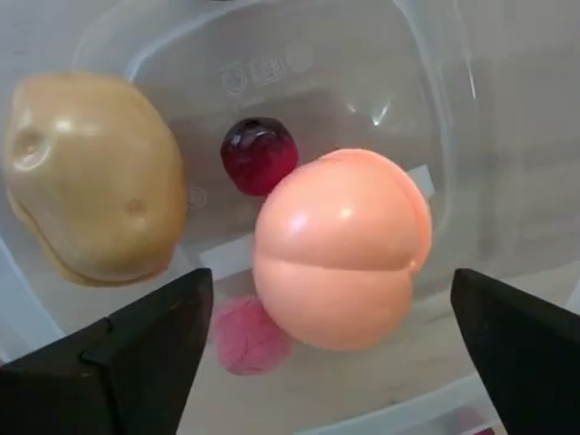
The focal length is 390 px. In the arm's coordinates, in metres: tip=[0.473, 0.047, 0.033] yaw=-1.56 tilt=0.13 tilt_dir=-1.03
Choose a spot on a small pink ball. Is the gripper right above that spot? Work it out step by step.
Small pink ball: pixel (253, 344)
Going straight down, the gripper lands at: (342, 289)
Gap right in the picture ~ -0.026 m
Gap up in the picture ~ -0.026 m
Picture right, in the arm's axes = (cos(yaw), sin(yaw)) = (cos(-1.56), sin(-1.56)) = (0.011, -1.000)
Picture up, in the arm's axes = (-sin(yaw), cos(yaw)) = (1.000, 0.011)
Move = gap right * picture right + gap up * picture up = -0.026 * (0.011, -1.000) + (-0.026) * (1.000, 0.011) = (-0.026, 0.026) m
Target = tip + move = (0.473, 0.047) + (-0.026, 0.026) = (0.447, 0.073) m
Distance to move = sqrt((-0.026)**2 + 0.026**2) = 0.037 m
Lined up (within 0.02 m)? 0.037 >= 0.02, so no
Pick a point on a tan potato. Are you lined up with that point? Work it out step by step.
Tan potato: pixel (92, 162)
Going straight down, the gripper lands at: (342, 289)
Gap right in the picture ~ -0.062 m
Gap up in the picture ~ 0.037 m
Picture right, in the arm's axes = (cos(yaw), sin(yaw)) = (cos(-1.56), sin(-1.56)) = (0.011, -1.000)
Picture up, in the arm's axes = (-sin(yaw), cos(yaw)) = (1.000, 0.011)
Move = gap right * picture right + gap up * picture up = -0.062 * (0.011, -1.000) + 0.037 * (1.000, 0.011) = (0.036, 0.062) m
Target = tip + move = (0.473, 0.047) + (0.036, 0.062) = (0.509, 0.109) m
Distance to move = sqrt(0.036**2 + 0.062**2) = 0.072 m
Lined up (within 0.02 m)? 0.072 >= 0.02, so no
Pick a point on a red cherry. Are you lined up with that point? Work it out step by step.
Red cherry: pixel (259, 150)
Going straight down, the gripper lands at: (342, 289)
Gap right in the picture ~ -0.022 m
Gap up in the picture ~ 0.037 m
Picture right, in the arm's axes = (cos(yaw), sin(yaw)) = (cos(-1.56), sin(-1.56)) = (0.011, -1.000)
Picture up, in the arm's axes = (-sin(yaw), cos(yaw)) = (1.000, 0.011)
Move = gap right * picture right + gap up * picture up = -0.022 * (0.011, -1.000) + 0.037 * (1.000, 0.011) = (0.037, 0.022) m
Target = tip + move = (0.473, 0.047) + (0.037, 0.022) = (0.510, 0.069) m
Distance to move = sqrt(0.037**2 + 0.022**2) = 0.043 m
Lined up (within 0.02 m)? 0.043 >= 0.02, so no
